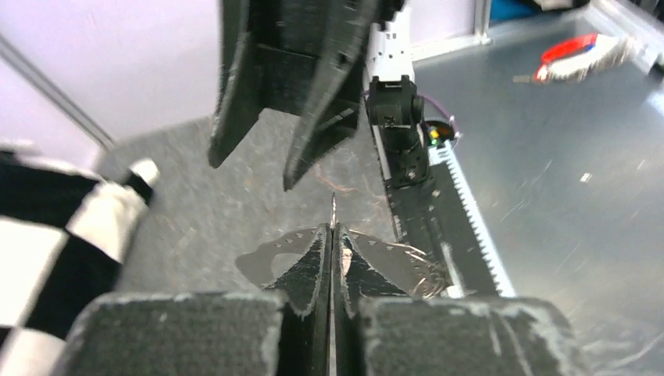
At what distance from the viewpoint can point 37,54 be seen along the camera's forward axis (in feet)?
2.460

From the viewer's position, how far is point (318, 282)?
3.37 inches

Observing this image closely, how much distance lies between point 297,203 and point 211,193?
0.201 m

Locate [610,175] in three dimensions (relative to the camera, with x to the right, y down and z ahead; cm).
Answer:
(41.2, -2.1, 50.5)

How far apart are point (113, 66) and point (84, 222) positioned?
42.2 cm

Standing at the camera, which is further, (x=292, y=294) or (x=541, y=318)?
(x=292, y=294)

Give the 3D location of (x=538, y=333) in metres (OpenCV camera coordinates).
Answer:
(0.019, 0.013, 0.031)

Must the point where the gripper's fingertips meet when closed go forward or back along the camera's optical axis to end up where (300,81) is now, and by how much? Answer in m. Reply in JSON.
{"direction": "forward", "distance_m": 0.094}

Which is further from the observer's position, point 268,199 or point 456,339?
point 268,199

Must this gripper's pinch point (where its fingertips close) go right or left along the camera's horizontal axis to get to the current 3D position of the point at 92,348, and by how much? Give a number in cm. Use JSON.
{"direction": "left", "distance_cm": 2.0}

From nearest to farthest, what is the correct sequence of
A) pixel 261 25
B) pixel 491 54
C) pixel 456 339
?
pixel 456 339 → pixel 261 25 → pixel 491 54

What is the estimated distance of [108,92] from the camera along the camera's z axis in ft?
2.740

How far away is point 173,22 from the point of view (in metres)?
0.724

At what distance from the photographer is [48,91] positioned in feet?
2.620

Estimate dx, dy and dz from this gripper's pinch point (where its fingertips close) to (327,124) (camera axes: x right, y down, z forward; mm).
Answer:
(-5, -62, 78)

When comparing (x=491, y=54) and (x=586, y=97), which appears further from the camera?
(x=491, y=54)

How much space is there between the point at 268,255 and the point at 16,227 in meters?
0.367

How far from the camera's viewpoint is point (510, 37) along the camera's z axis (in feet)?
2.495

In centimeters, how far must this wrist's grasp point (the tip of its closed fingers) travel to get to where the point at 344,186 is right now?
47.1

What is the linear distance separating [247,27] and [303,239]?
409mm

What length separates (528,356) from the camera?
3.0 cm

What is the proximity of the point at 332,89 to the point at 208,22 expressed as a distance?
673 millimetres

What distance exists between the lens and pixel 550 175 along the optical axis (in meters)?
0.530

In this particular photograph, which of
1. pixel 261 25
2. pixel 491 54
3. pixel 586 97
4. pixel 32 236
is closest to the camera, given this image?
pixel 261 25

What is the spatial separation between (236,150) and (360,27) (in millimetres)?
616

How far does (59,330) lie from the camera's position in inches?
18.72

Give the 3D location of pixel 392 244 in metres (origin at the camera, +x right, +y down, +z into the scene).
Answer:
(0.085, 0.085, 0.523)
